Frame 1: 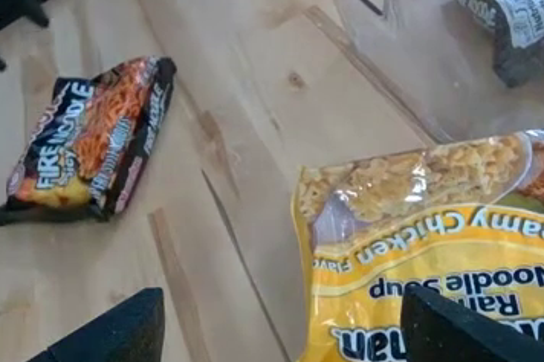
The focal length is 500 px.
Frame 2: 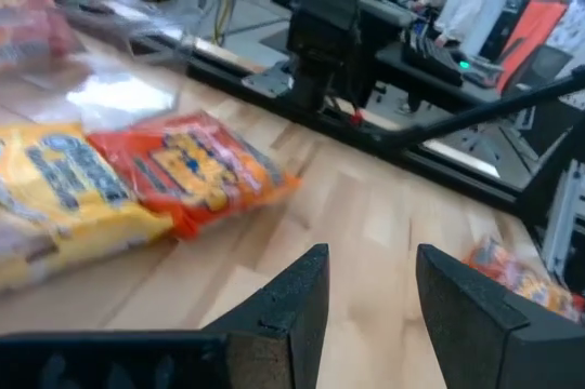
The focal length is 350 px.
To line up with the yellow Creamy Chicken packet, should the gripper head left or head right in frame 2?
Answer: Left
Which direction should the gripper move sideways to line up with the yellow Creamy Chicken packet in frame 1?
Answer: Right
